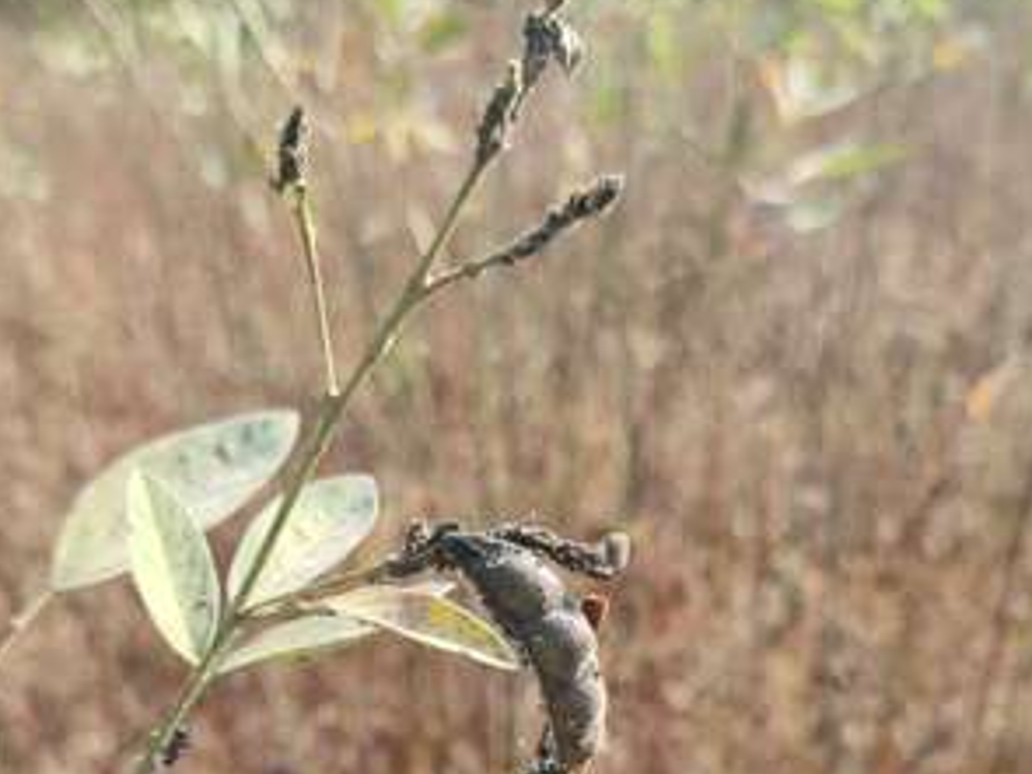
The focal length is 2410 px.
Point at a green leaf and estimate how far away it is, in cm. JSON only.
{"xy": [187, 474], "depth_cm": 38.3}
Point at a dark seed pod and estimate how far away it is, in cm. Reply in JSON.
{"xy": [536, 618], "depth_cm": 30.0}
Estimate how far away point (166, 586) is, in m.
0.339
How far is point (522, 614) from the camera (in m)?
0.300
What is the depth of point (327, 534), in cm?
34.9
